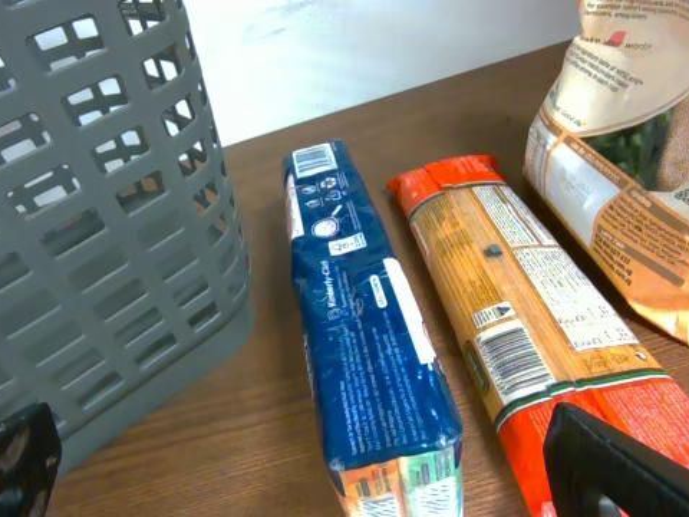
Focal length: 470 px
Q1. Going left to right through the image, is the orange pasta packet at column 527, row 316 the first of the orange pasta packet at column 527, row 316 and the blue packet at column 369, row 345 you would count?
Options: yes | no
A1. no

Q2. If you traced a finger across the picture starting from its left side, would it hit the blue packet at column 369, row 345 after the orange pasta packet at column 527, row 316?
Options: yes | no
A2. no

